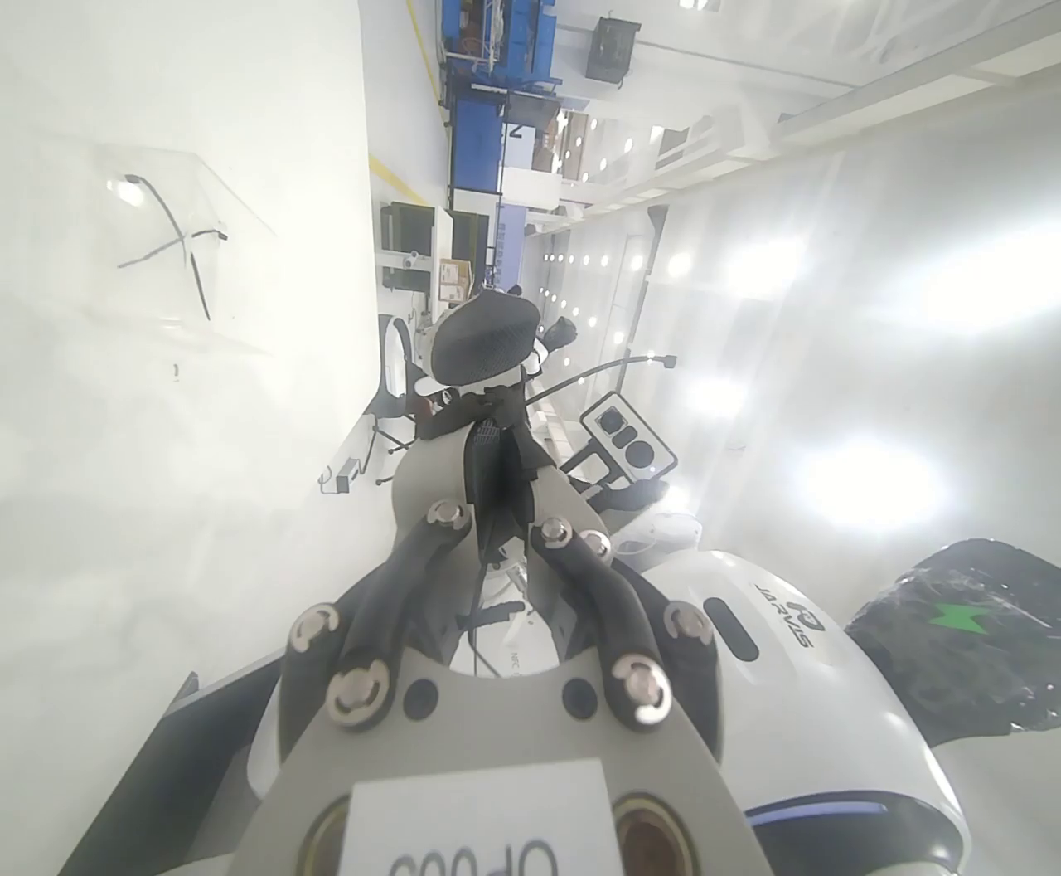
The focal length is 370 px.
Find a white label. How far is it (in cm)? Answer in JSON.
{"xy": [477, 816], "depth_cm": 4.8}
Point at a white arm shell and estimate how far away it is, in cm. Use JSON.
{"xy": [829, 705], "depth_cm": 32.1}
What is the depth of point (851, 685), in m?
0.34
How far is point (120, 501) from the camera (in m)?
0.21
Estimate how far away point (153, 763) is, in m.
0.43
